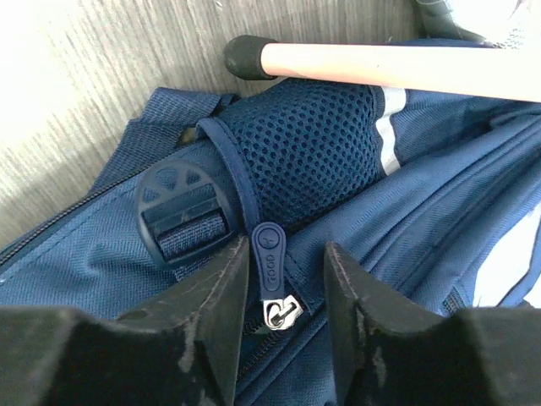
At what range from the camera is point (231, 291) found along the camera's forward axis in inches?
4.06

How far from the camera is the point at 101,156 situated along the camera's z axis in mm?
182

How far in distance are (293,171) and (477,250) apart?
0.10 m

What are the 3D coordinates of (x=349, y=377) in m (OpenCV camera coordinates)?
(0.017, 0.038, 0.079)

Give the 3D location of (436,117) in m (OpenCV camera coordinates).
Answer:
(0.083, -0.042, 0.177)

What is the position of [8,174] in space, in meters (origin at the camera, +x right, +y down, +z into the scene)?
(-0.118, -0.013, 0.172)

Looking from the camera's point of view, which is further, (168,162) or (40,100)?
(40,100)

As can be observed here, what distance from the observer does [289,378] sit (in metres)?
0.14

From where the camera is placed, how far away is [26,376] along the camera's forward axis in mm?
32

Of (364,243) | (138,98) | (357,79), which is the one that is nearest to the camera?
(357,79)

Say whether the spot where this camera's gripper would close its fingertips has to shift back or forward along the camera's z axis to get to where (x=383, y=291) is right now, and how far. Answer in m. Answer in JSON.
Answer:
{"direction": "back", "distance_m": 0.062}

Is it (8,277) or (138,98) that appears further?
(138,98)

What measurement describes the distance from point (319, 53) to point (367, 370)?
0.11m

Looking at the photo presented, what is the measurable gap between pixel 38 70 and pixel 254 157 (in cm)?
9.7

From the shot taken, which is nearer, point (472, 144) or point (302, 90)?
point (302, 90)

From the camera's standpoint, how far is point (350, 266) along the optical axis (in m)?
0.11

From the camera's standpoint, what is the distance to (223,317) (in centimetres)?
9.2

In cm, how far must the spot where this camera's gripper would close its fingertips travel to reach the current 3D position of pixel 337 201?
3.1

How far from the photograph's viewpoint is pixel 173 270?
13.8 cm

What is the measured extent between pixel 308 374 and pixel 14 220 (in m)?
0.16

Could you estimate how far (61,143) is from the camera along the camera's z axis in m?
0.17

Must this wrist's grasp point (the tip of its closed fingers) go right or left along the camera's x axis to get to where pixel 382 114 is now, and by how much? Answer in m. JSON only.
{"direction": "right", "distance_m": 0.043}

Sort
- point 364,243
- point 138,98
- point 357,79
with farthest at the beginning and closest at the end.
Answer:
point 138,98 > point 364,243 > point 357,79

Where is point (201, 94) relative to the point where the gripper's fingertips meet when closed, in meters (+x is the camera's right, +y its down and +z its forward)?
(-0.035, -0.064, 0.008)

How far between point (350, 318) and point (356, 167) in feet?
0.30

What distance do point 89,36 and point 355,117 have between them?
114mm

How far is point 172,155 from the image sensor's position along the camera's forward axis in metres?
0.14
